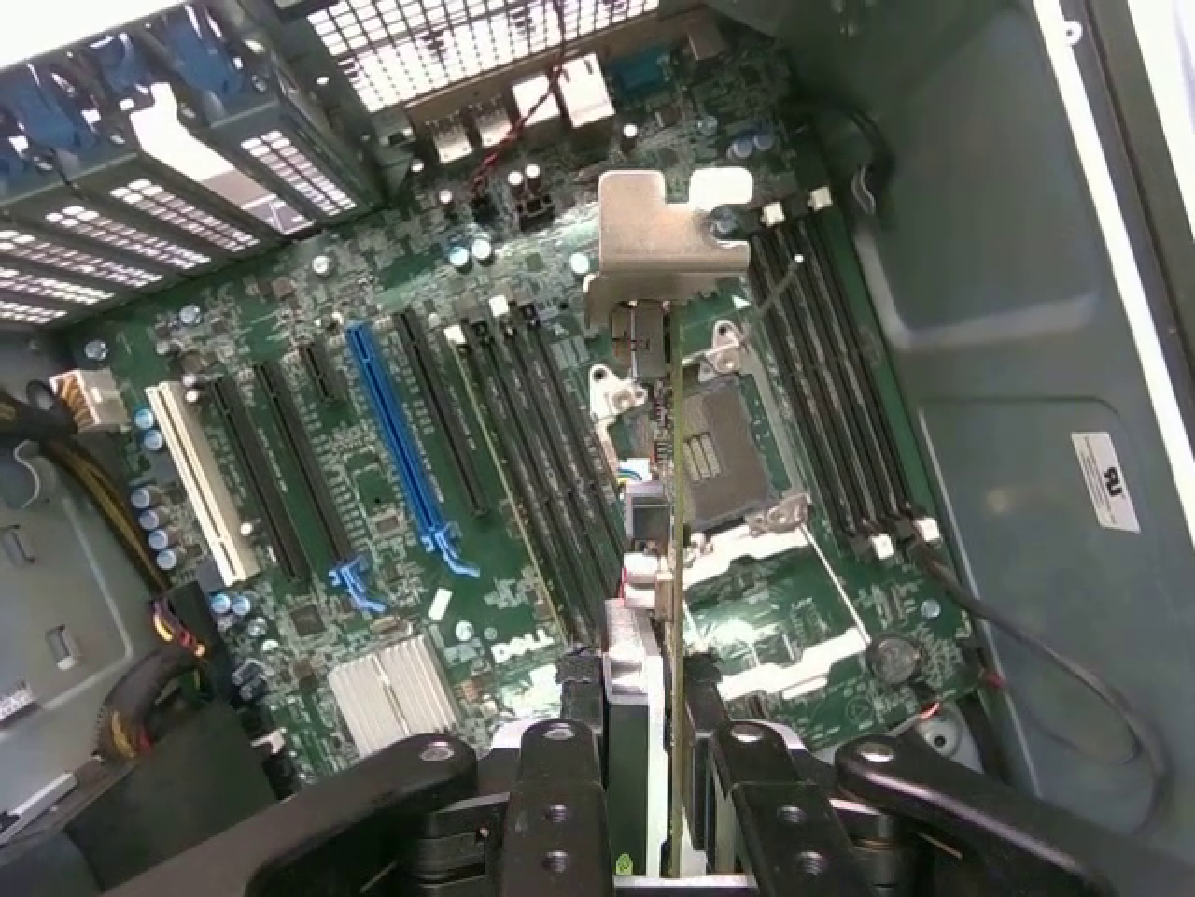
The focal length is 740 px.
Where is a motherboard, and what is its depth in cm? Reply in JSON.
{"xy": [393, 443], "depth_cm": 30.1}
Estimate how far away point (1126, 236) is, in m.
0.165
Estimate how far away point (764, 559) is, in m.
0.319
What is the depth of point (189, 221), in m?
0.247
